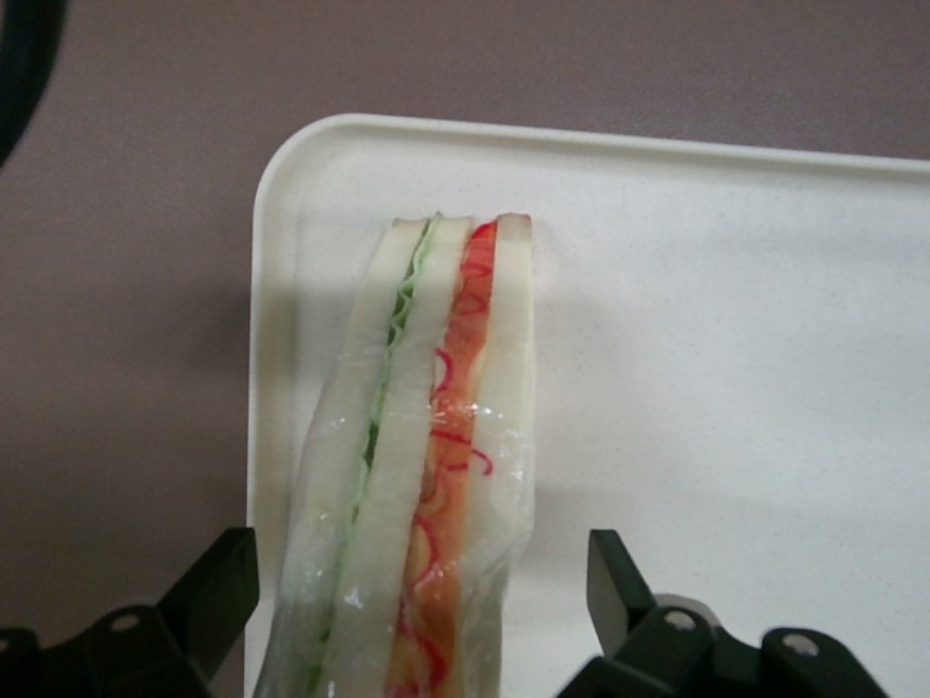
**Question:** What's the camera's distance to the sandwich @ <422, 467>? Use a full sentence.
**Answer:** The distance from the camera to the sandwich @ <422, 467> comes out to 13.3 cm.

